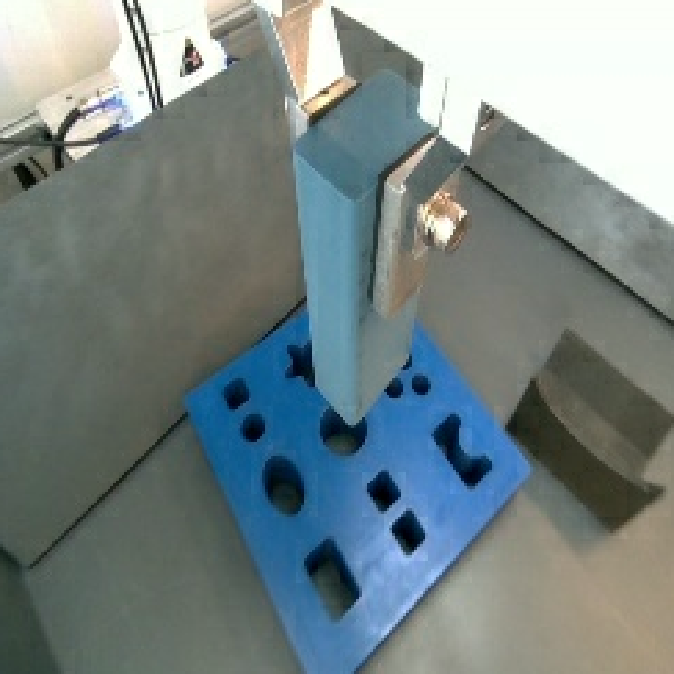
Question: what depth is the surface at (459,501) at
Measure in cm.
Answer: 36.7 centimetres, roughly.

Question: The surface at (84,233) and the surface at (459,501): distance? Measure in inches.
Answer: It's about 14.7 inches.

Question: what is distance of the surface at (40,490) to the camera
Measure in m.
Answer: About 0.376 metres from the camera.

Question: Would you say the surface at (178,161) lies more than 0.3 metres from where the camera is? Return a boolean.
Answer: true

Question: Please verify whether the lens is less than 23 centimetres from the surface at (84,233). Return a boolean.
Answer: false

